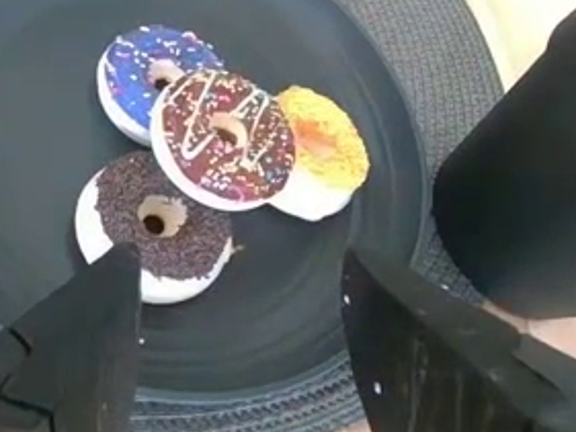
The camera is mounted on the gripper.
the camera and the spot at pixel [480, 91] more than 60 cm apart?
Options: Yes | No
No
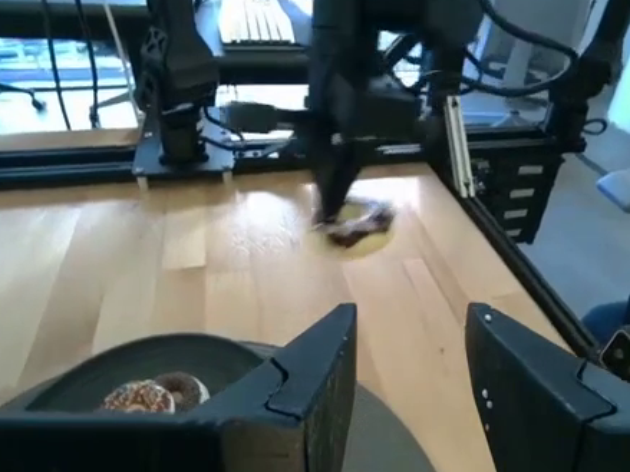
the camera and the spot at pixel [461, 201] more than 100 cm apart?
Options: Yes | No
No
